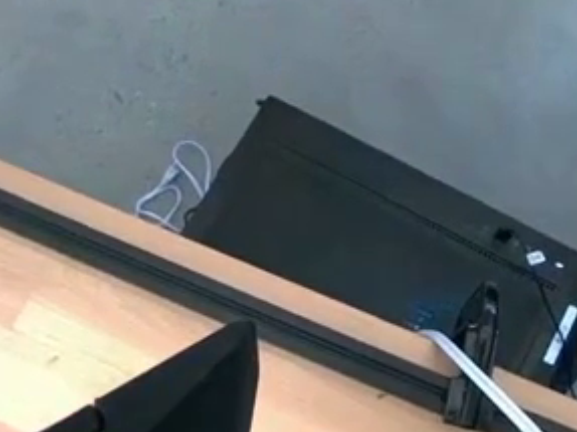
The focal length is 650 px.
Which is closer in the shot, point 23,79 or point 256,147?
point 256,147

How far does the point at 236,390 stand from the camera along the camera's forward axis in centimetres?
9.5

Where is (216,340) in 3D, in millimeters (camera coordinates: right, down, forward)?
(-10, 19, 99)

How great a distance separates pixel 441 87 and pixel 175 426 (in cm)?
134.0

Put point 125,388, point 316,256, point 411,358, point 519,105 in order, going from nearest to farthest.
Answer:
point 125,388 → point 411,358 → point 316,256 → point 519,105

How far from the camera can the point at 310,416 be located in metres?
0.368

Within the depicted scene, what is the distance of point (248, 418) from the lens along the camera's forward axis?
4.01 inches

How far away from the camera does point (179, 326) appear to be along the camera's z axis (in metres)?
0.392

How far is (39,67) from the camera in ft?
4.767

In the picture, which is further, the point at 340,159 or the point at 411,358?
the point at 340,159

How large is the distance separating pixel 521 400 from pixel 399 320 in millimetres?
382

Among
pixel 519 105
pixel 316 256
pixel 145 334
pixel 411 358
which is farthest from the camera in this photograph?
pixel 519 105

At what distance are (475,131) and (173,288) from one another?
1037 mm

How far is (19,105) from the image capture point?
1429mm

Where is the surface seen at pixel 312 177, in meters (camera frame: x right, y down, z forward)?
(0.032, -0.045, 0.784)

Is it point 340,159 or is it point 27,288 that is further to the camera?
point 340,159

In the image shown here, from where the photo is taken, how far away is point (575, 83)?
1.310 m

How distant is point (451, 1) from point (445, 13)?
0.109 ft

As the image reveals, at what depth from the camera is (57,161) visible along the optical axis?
1.380 metres

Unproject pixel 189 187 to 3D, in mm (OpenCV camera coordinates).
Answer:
(-189, -55, 1333)

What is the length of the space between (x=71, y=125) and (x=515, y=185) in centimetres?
90.8

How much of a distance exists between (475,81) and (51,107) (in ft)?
2.878

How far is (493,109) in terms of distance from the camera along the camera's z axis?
1311 millimetres
